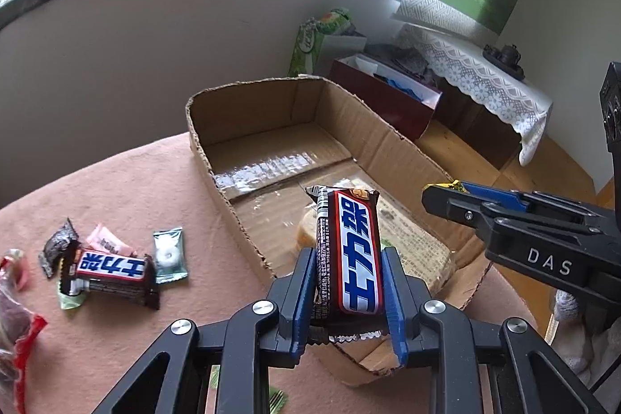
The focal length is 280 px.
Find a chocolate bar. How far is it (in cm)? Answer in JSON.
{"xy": [350, 281], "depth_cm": 10.3}
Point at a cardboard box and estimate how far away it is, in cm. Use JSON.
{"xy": [263, 140], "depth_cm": 28.9}
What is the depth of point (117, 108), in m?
0.484
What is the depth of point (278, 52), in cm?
75.5
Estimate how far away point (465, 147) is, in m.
1.028
